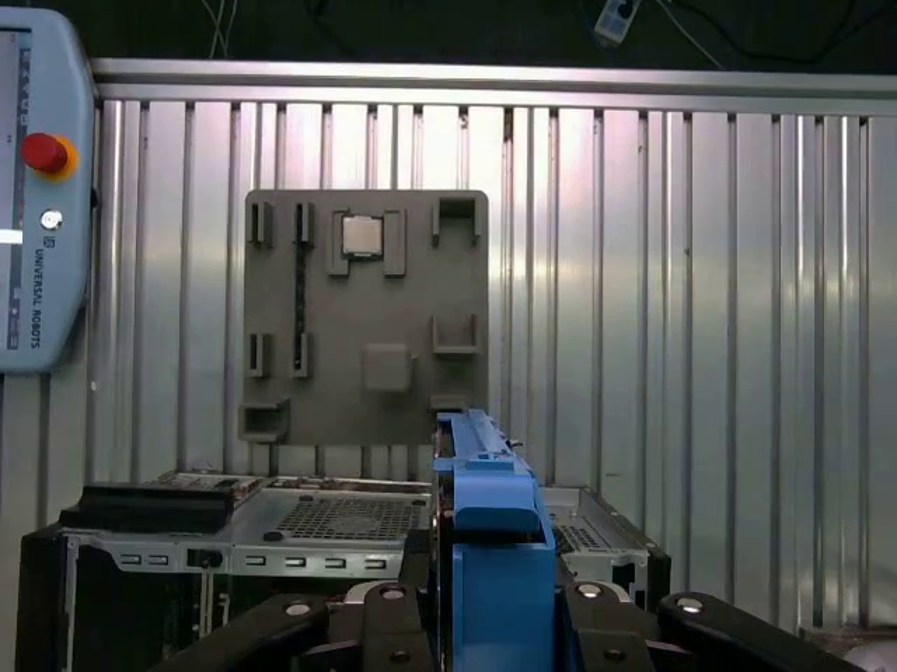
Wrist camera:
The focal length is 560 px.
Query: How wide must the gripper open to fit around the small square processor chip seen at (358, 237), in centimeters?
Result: 3.3
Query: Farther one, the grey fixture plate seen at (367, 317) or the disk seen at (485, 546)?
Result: grey fixture plate
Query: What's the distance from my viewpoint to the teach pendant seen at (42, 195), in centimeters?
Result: 44.7
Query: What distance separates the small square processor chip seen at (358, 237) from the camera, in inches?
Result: 18.3
